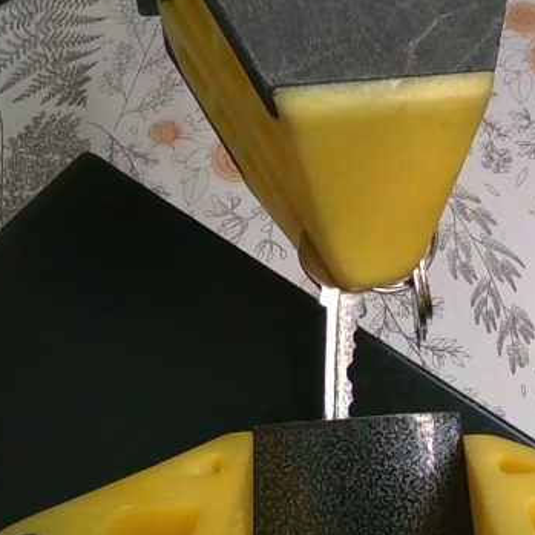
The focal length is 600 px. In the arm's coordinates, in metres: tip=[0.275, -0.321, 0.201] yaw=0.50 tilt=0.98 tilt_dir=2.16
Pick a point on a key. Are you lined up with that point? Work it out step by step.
Key: at (344, 305)
Where the gripper would land if lowered straight down: (363, 464)
Offset right in the picture ≈ -0.003 m
Offset up in the picture ≈ 0.026 m
Picture right, in the arm's axes = (cos(yaw), sin(yaw)) = (cos(0.50), sin(0.50)) = (0.878, 0.479)
Picture up, in the arm's axes = (-sin(yaw), cos(yaw)) = (-0.479, 0.878)
Move = offset right · picture right + offset up · picture up = -0.003 · (0.878, 0.479) + 0.026 · (-0.479, 0.878) = (-0.015, 0.021) m
Goal = tip + move = (0.275, -0.321) + (-0.015, 0.021) = (0.260, -0.300) m
Distance to move = √((-0.015)² + 0.021²) = 0.026 m
Lined up (within 0.02 m)? 0.026 ≥ 0.02, so no
